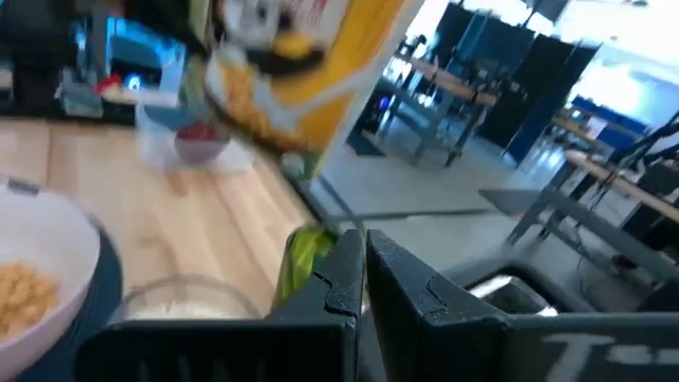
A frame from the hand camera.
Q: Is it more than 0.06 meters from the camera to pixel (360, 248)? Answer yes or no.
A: yes
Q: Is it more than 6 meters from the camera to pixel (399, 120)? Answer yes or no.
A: no
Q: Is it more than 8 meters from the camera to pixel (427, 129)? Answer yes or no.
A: no
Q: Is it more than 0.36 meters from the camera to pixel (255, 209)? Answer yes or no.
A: yes
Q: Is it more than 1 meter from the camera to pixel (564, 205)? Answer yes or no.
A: yes
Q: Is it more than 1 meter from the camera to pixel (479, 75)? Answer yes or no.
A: yes
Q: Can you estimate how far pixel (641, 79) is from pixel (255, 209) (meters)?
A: 5.14 meters
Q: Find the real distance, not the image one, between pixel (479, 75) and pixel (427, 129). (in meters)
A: 0.72 meters
